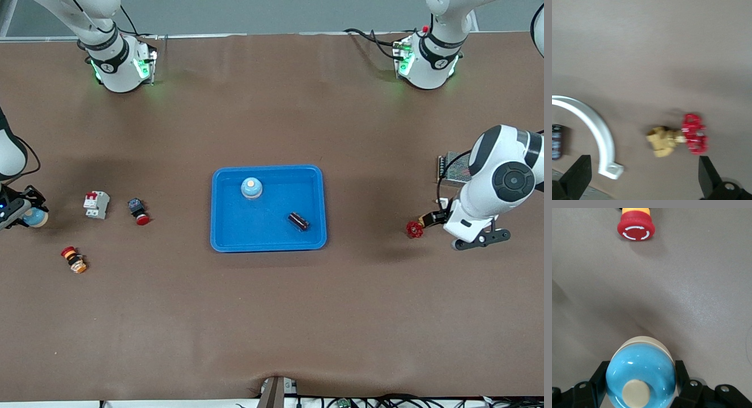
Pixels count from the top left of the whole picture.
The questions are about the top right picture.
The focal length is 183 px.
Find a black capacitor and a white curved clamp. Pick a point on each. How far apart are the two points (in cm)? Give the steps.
Black capacitor: at (553, 143), depth: about 25.5 cm
White curved clamp: at (594, 124), depth: about 24.3 cm
Offset across the image: about 6.9 cm
Depth offset = 25.5 - 24.3 = 1.2 cm
Distance = sqrt(offset across the image^2 + depth offset^2) = sqrt(6.9^2 + 1.2^2) = 7.0 cm
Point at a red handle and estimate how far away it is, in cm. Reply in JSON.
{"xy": [695, 135], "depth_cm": 21.3}
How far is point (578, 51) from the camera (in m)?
0.24
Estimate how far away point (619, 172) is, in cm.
26.5
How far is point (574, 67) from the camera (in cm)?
25.0
